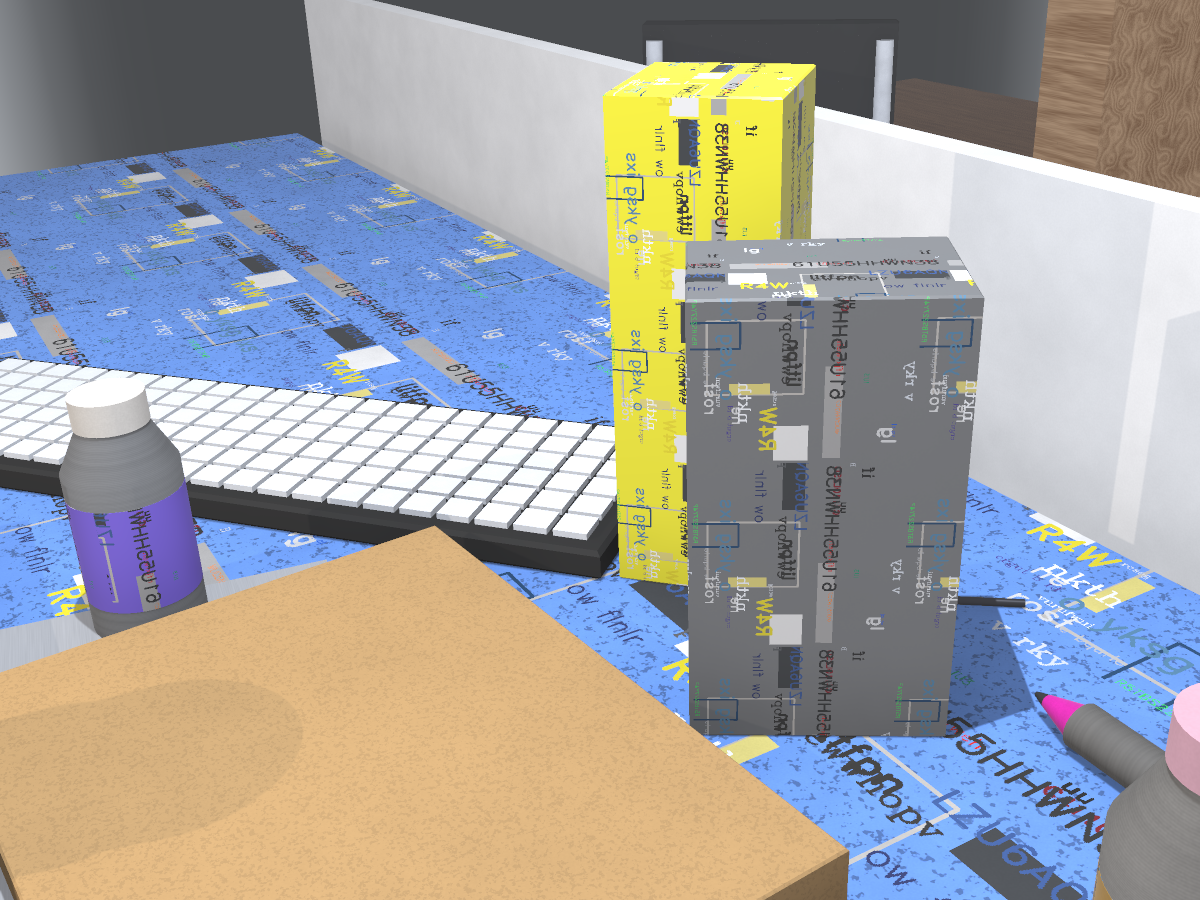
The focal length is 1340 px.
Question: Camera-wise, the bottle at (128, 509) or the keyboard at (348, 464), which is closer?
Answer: The bottle.

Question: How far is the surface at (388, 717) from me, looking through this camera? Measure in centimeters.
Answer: 46.4 cm.

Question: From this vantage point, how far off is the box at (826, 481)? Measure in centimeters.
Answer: 43.8 cm.

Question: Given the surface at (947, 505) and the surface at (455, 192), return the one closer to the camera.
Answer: The surface at (947, 505).

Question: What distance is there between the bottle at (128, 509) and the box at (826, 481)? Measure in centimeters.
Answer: 27.3 cm.

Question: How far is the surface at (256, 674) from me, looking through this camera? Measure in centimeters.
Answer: 49.1 cm.

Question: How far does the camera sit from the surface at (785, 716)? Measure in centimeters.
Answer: 47.9 cm.

